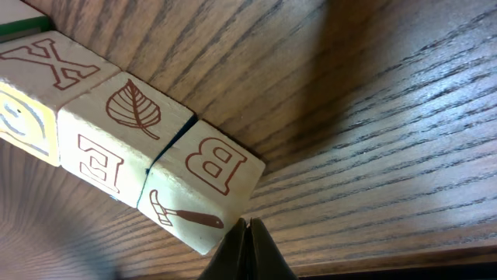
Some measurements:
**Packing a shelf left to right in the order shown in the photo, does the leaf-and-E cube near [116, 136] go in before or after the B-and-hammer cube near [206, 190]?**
before

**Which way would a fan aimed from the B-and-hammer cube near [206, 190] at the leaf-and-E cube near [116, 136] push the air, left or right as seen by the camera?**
left

